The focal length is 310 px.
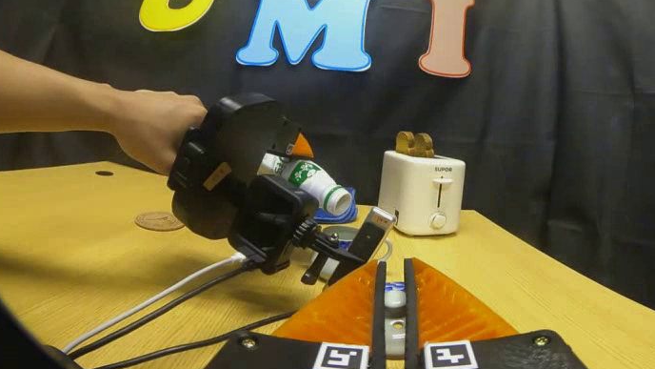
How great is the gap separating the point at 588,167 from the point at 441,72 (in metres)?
0.467

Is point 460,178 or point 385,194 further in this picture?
point 385,194

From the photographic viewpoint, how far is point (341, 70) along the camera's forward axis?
0.713 m

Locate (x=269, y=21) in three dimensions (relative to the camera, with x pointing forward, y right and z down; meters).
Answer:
(0.695, -0.177, -0.478)

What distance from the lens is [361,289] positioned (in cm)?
11.9

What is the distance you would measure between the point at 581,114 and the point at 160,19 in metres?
1.182

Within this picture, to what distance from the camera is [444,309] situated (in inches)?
3.80

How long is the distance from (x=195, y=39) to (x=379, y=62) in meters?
0.529

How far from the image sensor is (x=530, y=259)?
15.86 inches

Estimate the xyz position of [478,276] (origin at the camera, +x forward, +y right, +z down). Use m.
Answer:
(0.372, 0.201, 0.157)

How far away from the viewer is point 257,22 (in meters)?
0.696

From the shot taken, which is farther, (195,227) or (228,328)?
(228,328)

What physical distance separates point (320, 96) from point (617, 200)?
2.472 feet

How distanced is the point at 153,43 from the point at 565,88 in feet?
3.796

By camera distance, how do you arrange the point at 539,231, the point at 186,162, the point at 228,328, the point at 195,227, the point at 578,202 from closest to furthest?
the point at 186,162
the point at 195,227
the point at 228,328
the point at 578,202
the point at 539,231

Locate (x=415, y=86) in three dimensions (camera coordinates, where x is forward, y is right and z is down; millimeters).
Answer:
(712, 222, -283)

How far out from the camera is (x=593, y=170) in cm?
47.1

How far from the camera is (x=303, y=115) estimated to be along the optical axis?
2.427 ft

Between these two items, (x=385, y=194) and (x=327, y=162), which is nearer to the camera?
(x=385, y=194)

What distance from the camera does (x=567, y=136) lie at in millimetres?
537

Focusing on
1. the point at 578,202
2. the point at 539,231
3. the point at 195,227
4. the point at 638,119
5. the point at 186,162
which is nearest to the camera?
the point at 186,162

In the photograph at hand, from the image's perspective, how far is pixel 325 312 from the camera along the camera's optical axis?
104 millimetres

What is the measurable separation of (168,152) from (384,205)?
0.524 metres
